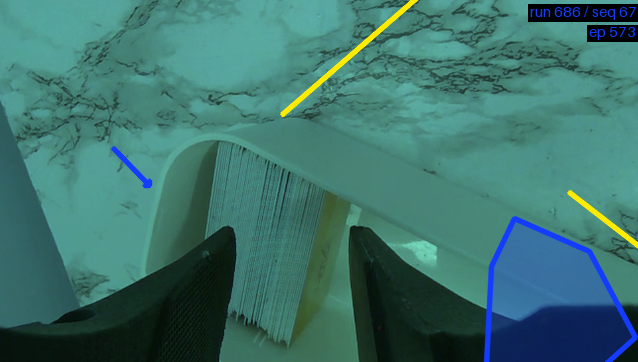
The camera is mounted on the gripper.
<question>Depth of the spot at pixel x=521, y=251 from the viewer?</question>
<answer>Maybe 15.8 cm.</answer>
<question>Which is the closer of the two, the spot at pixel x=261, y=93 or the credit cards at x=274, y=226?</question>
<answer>The credit cards at x=274, y=226, it seems.</answer>
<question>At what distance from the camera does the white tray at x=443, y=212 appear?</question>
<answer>It's about 16.9 cm away.</answer>
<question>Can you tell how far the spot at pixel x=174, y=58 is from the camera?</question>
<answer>Maybe 25.0 cm.</answer>
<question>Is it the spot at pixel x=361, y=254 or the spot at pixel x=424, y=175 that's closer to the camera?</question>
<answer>I'd say the spot at pixel x=361, y=254.</answer>
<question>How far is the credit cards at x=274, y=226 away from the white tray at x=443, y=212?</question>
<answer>I'd say 7.2 cm.</answer>
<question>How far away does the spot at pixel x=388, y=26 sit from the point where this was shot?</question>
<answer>It's 20.6 cm away.</answer>
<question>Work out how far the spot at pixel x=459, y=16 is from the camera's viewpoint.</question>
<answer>19.5 cm, roughly.</answer>
